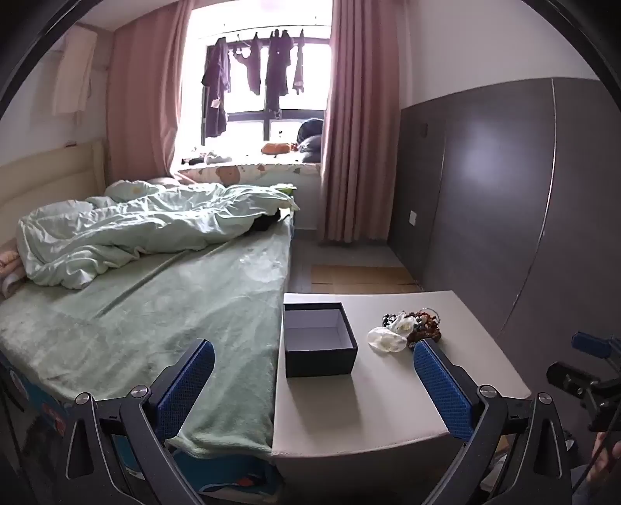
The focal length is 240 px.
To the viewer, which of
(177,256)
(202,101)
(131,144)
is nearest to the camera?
(177,256)

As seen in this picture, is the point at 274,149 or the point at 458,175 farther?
the point at 274,149

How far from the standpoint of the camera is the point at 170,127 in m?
1.372

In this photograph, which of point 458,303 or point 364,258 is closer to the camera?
point 458,303

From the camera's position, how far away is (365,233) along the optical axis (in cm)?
189.3

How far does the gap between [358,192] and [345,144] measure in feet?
1.213

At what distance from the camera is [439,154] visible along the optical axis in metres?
1.078

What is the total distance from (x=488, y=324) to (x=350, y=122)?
4.926 ft

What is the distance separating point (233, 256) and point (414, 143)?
4.620ft

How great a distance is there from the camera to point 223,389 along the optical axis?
0.295 metres

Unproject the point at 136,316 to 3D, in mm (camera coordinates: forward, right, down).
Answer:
(402, -378, 100)

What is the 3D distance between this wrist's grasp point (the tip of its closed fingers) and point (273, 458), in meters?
0.221

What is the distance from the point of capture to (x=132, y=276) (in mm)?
546

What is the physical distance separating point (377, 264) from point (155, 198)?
147.5 centimetres

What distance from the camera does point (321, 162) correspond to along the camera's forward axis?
5.379ft

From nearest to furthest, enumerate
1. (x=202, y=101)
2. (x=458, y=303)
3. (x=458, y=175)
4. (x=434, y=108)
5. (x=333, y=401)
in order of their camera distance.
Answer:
(x=333, y=401)
(x=458, y=303)
(x=458, y=175)
(x=434, y=108)
(x=202, y=101)

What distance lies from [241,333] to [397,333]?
0.278 metres

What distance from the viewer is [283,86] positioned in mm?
1713

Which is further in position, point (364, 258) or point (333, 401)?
point (364, 258)

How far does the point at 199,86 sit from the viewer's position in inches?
70.58

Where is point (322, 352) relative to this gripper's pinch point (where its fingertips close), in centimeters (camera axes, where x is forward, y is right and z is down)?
(17.8, 1.4, 7.5)

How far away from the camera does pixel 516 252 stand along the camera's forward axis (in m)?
0.611

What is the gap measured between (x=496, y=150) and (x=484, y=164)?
0.311 feet

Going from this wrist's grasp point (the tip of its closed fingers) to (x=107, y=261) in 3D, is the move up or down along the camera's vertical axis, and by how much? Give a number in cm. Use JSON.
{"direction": "up", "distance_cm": 6.3}

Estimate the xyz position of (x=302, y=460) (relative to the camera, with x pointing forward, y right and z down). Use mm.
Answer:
(221, -13, 231)

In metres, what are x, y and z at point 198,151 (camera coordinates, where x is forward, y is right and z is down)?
(2.139, -1.225, -1.273)

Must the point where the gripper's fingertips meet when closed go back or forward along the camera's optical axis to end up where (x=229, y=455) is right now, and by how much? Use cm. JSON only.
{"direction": "forward", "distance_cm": 9.0}
